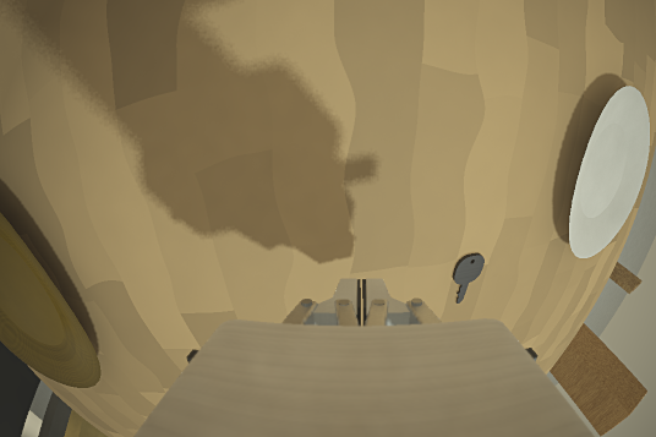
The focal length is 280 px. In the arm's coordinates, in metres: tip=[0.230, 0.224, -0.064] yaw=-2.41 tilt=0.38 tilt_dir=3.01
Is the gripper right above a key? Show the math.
Key: pixel (466, 272)
Going straight down, the gripper lands at: (349, 262)
Offset right in the picture ≈ 0.087 m
Offset up in the picture ≈ -0.026 m
Picture right, in the arm's axes = (cos(yaw), sin(yaw)) = (cos(-2.41), sin(-2.41)) = (-0.744, -0.668)
Picture up, in the arm's axes = (-sin(yaw), cos(yaw)) = (0.668, -0.744)
Move = offset right × picture right + offset up × picture up = 0.087 × (-0.744, -0.668) + (-0.026) × (0.668, -0.744) = (-0.082, -0.039) m
Target = tip + move = (0.230, 0.224) + (-0.082, -0.039) = (0.148, 0.185) m
Distance to move = √((-0.082)² + (-0.039)²) = 0.091 m
Lined up (within 0.02 m)? 0.091 ≥ 0.02, so no
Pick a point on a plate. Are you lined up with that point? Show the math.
Plate: pixel (610, 173)
Going straight down, the gripper lands at: (349, 262)
Offset right in the picture ≈ 0.265 m
Offset up in the picture ≈ 0.047 m
Picture right, in the arm's axes = (cos(yaw), sin(yaw)) = (cos(-2.41), sin(-2.41)) = (-0.744, -0.668)
Picture up, in the arm's axes = (-sin(yaw), cos(yaw)) = (0.668, -0.744)
Move = offset right × picture right + offset up × picture up = 0.265 × (-0.744, -0.668) + 0.047 × (0.668, -0.744) = (-0.166, -0.212) m
Target = tip + move = (0.230, 0.224) + (-0.166, -0.212) = (0.064, 0.012) m
Distance to move = √((-0.166)² + (-0.212)²) = 0.269 m
Lined up (within 0.02 m)? 0.269 ≥ 0.02, so no
